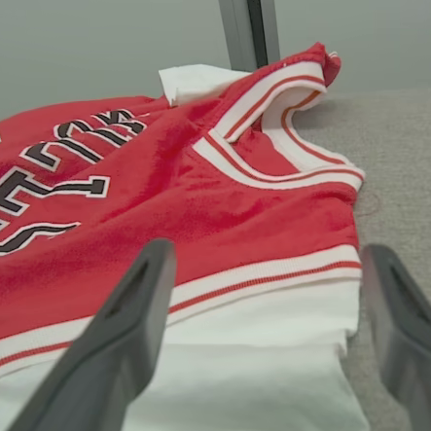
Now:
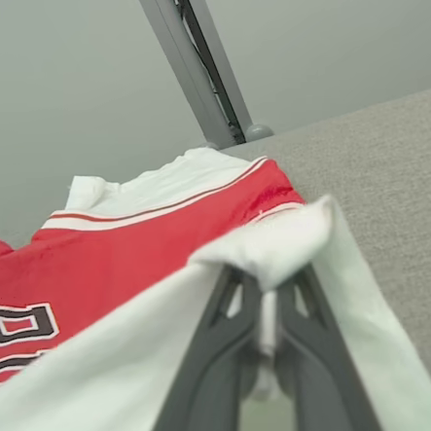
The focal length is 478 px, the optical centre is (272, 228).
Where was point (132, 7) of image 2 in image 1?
out of view
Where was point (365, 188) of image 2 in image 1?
[401, 148]
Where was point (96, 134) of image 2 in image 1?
[132, 62]
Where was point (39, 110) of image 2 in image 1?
[83, 24]
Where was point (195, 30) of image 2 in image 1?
out of view
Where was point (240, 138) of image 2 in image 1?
hidden
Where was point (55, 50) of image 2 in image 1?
out of view
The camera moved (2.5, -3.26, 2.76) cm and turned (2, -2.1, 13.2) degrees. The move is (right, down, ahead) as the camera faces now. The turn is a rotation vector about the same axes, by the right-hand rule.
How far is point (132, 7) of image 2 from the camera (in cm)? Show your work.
Match in image 1: out of view, so can't triangulate
Estimated depth ≈ 56.6 cm
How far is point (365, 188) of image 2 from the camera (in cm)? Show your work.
Match in image 1: (401, 148)
Lens distortion: small
With the camera's turn undone = (401, 148) rotated by (-2, 2.1, -13.2) degrees = (399, 135)
Parallax in y = 135 − 188 = -53 px
Pixels from centre = 135 − 228 = -93 px
Depth = (focal length × move down − pixels from centre × move ahead) / parallax = (478 × (-3.26) − (-93) × 2.76) / (-53) = (-1558.28 − (-256.68)) / (-53) = -1301.6 / (-53) = 24.6 cm
